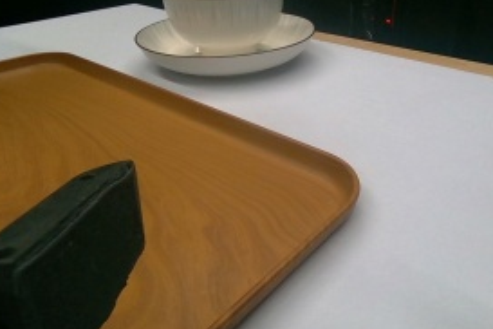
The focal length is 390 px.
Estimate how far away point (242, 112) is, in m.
0.30
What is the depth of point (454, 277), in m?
0.17
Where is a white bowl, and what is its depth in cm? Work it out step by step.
Location: (224, 9)
Opposite edges: (168, 15), (279, 15)
Span in pixels = 279 - 168 = 111 px
True span ≈ 10.1 cm
Depth = focal length × true span / span in pixels = 390 × 10.1 / 111 = 35.5 cm
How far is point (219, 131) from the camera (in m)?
0.27
